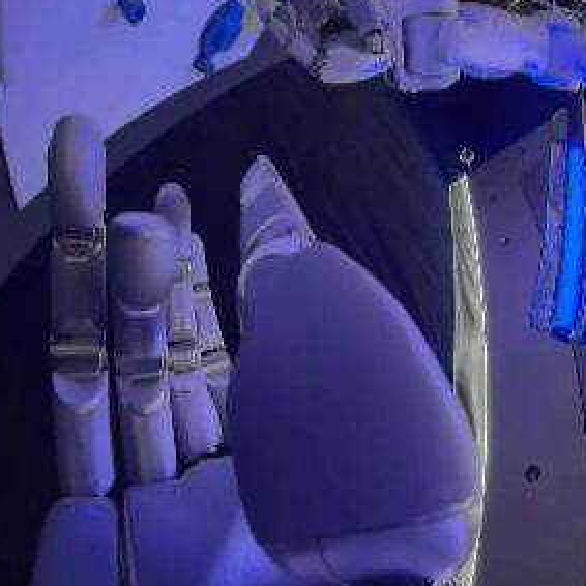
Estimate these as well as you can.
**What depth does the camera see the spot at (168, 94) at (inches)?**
11.0 inches

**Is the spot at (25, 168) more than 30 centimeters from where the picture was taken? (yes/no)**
no

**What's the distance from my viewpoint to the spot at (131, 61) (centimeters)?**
17.4 centimeters

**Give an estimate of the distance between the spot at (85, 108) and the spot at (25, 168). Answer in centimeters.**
6.2 centimeters

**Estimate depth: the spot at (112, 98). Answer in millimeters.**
188 millimeters

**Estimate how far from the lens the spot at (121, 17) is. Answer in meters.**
0.127 meters

